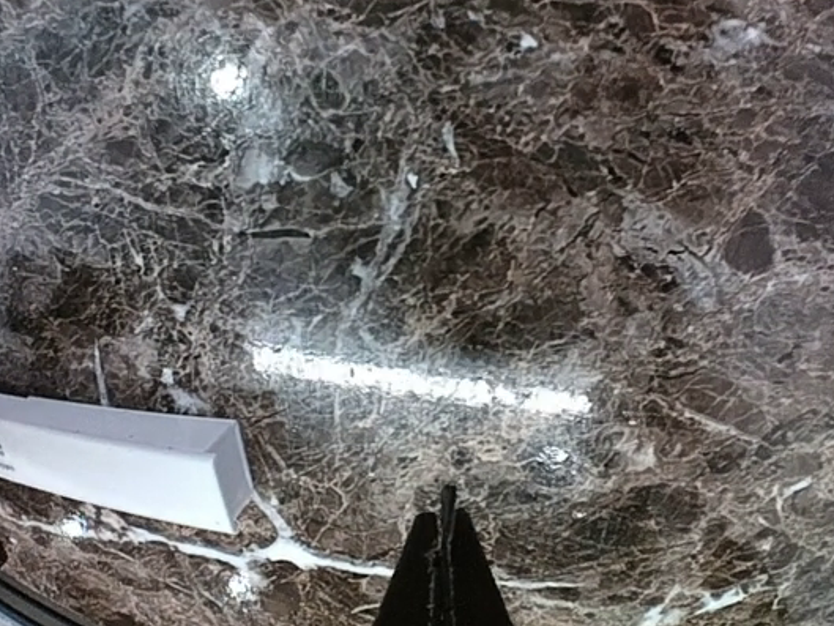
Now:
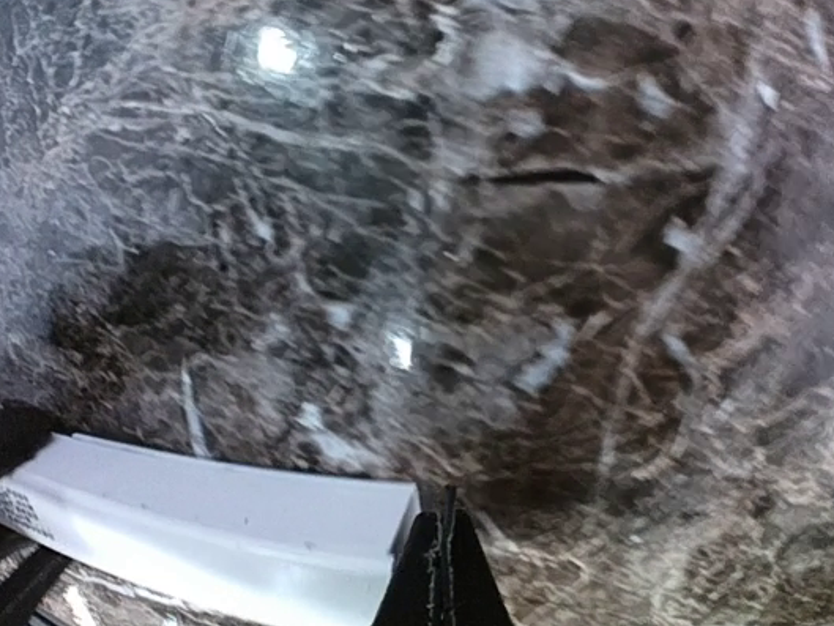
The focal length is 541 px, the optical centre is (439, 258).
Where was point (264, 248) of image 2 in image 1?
[139, 271]
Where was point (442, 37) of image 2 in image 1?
[226, 152]
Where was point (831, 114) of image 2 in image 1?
[461, 189]
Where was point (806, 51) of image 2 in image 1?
[442, 149]
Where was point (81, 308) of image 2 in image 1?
[33, 306]
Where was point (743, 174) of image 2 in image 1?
[397, 230]
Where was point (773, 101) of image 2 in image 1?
[416, 184]
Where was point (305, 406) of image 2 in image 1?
[164, 370]
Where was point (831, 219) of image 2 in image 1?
[466, 259]
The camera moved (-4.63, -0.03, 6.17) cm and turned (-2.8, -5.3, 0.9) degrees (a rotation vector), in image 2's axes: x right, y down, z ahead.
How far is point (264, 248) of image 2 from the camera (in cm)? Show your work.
In image 1: (139, 271)
Lens distortion: too large to triangulate
Estimated depth ~ 9.6 cm
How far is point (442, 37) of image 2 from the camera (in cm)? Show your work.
In image 1: (226, 152)
Lens distortion: too large to triangulate
Estimated depth ~ 8.0 cm
